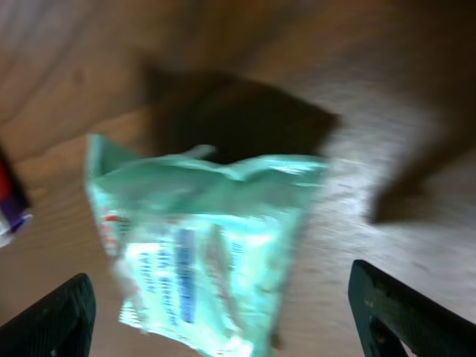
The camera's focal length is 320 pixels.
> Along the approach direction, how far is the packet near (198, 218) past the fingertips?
0.8 centimetres
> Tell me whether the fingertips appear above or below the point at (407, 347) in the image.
above
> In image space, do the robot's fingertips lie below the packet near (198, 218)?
yes
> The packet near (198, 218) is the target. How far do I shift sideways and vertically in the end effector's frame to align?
0.4 centimetres left, 2.1 centimetres up
